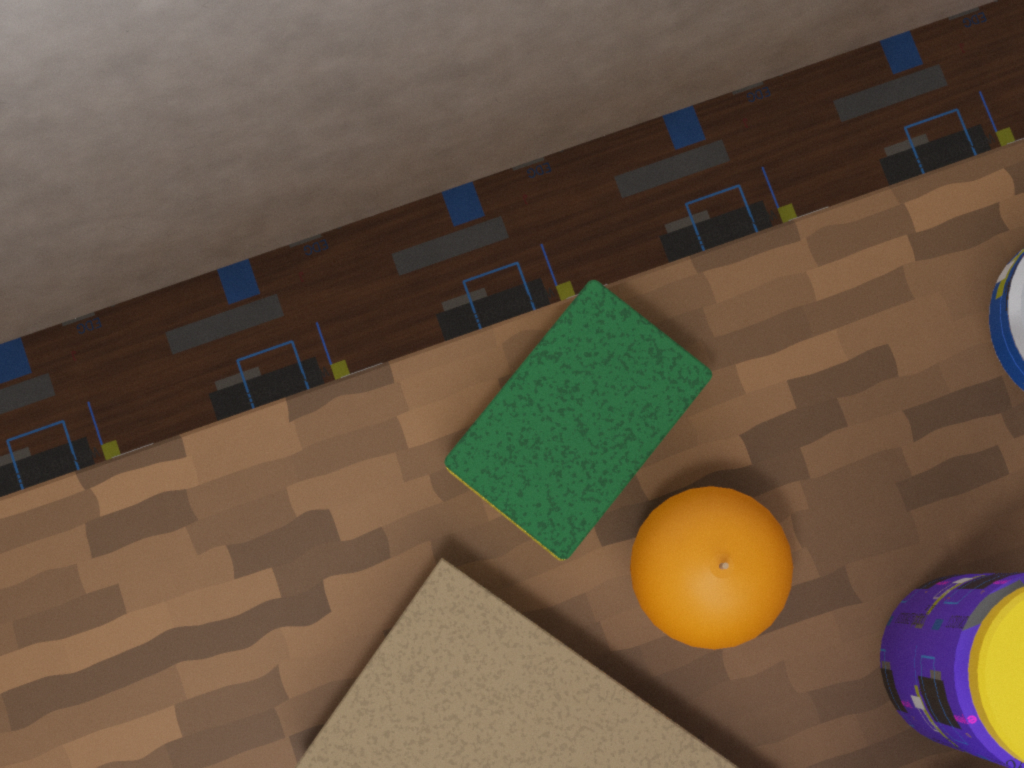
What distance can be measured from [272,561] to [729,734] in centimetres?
21.7

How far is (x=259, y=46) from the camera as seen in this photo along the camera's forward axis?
3.597 feet

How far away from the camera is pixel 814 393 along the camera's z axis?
2.234 feet

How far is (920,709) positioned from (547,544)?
0.168 metres

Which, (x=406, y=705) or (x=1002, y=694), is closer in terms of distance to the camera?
(x=1002, y=694)

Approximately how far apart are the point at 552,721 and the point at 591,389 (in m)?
0.143

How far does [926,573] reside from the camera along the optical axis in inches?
26.38

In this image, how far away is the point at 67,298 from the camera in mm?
1543

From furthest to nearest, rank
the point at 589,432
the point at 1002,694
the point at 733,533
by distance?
the point at 589,432 > the point at 733,533 > the point at 1002,694

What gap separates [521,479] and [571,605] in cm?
6.5

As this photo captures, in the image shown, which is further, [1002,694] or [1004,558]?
[1004,558]

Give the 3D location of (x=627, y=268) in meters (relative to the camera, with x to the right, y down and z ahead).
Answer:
(0.126, -0.126, 1.636)

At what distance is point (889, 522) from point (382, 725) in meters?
0.243

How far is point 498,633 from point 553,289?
102.6 cm

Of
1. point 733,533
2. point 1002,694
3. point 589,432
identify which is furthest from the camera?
point 589,432

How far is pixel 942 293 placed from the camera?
2.256 feet

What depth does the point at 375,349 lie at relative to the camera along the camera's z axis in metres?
1.622

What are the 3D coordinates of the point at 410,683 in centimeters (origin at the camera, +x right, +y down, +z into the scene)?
(-4.3, 12.6, 62.7)

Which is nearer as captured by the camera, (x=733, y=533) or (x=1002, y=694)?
(x=1002, y=694)

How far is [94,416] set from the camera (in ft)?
5.284

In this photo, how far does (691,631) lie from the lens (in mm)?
616

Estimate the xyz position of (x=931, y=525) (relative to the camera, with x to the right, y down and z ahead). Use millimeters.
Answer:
(189, 64, 673)

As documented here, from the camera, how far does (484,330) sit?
68.4 centimetres
